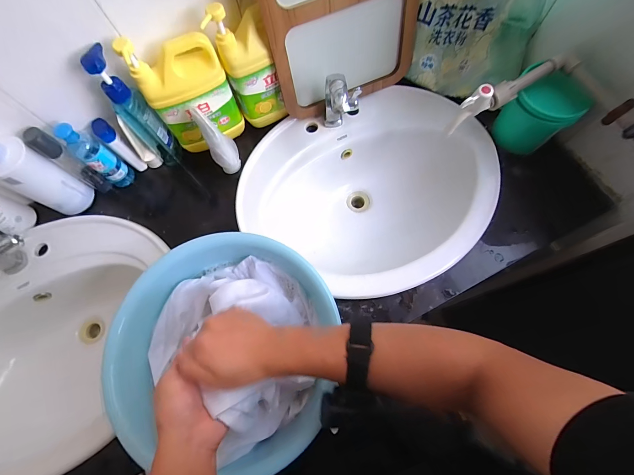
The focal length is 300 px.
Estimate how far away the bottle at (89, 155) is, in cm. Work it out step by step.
Opposite edges: (54, 125), (132, 183)
True span ≈ 19.3 cm
Apparent span = √((132 − 54)² + (183 − 125)²) = 97 px
Distance from the camera = focal length × true span / apparent span = 300 × 19.3 / 97 = 59.7 cm
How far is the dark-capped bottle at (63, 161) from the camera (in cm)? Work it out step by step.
Opposite edges: (23, 129), (111, 189)
True span ≈ 20.7 cm
Apparent span = √((111 − 23)² + (189 − 129)²) = 107 px
Distance from the camera = focal length × true span / apparent span = 300 × 20.7 / 107 = 58.0 cm
